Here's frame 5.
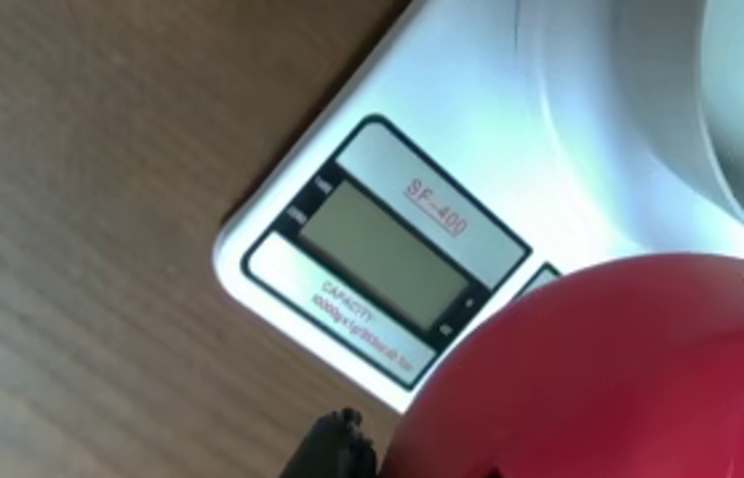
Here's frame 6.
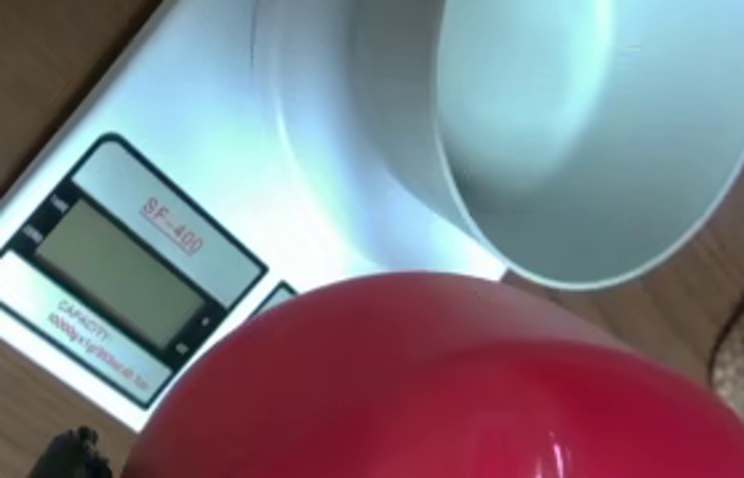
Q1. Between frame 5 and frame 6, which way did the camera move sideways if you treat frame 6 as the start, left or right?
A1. left

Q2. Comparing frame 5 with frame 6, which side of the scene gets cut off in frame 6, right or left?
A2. left

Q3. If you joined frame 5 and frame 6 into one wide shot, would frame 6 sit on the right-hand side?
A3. yes

